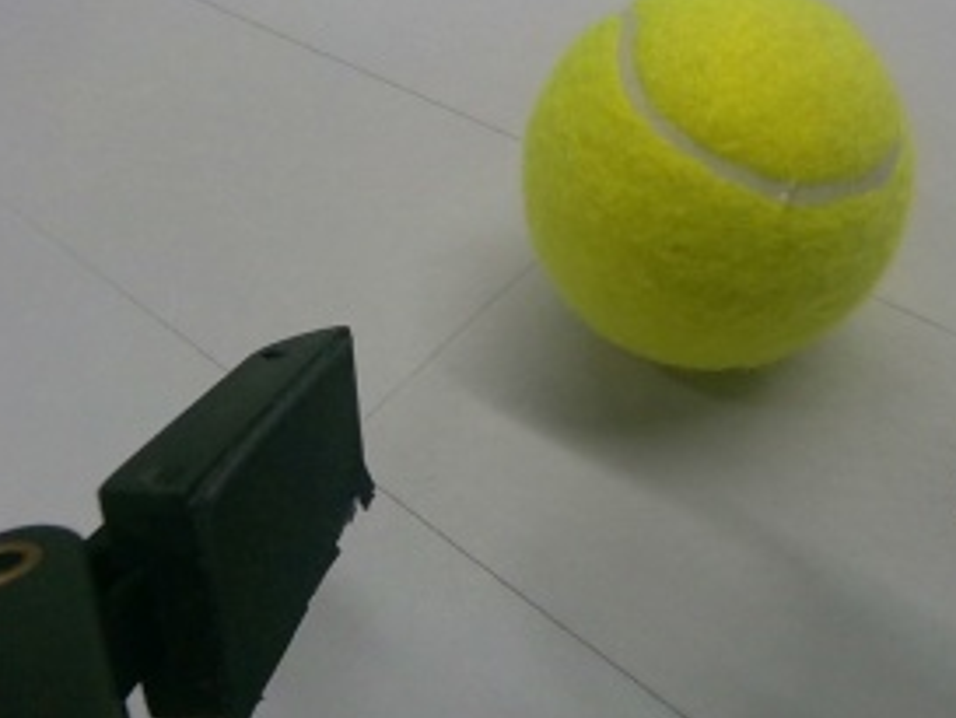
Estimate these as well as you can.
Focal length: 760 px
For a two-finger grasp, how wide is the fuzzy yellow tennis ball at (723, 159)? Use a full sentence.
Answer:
The estimated width of the fuzzy yellow tennis ball at (723, 159) is 0.059 metres.
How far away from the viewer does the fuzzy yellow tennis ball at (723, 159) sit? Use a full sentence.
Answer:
The fuzzy yellow tennis ball at (723, 159) has a depth from the camera of 0.105 metres.
